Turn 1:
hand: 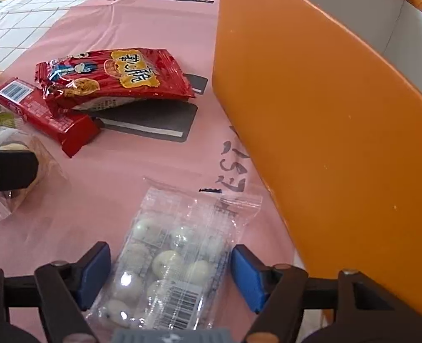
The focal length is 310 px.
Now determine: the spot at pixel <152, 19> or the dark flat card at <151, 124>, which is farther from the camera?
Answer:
spot at pixel <152, 19>
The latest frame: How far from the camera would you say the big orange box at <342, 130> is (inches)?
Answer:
4.6
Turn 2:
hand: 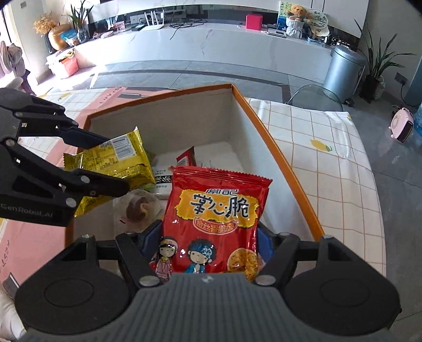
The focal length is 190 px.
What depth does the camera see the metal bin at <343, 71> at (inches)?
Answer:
38.0
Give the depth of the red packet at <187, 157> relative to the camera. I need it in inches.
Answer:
12.0
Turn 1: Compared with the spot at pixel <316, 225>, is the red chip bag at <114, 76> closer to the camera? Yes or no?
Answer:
No
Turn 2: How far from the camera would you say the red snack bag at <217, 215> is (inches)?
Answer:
5.0
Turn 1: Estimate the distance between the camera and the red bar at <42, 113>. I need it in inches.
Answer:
7.9
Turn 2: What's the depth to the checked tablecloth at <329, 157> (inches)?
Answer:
12.8
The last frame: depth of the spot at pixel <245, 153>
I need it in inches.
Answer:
10.9
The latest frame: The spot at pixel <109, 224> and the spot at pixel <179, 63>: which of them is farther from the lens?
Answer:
spot at pixel <179, 63>
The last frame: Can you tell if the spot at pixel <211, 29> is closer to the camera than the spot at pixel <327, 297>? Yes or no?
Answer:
No
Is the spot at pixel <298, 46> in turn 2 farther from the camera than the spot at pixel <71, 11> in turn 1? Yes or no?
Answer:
Yes
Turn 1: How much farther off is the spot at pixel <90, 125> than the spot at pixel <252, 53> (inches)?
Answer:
1.2
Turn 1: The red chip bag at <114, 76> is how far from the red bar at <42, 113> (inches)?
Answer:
2.4
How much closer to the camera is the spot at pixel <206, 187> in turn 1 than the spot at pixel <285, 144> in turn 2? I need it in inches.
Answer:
5.9
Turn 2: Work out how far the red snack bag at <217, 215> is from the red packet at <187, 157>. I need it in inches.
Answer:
7.5
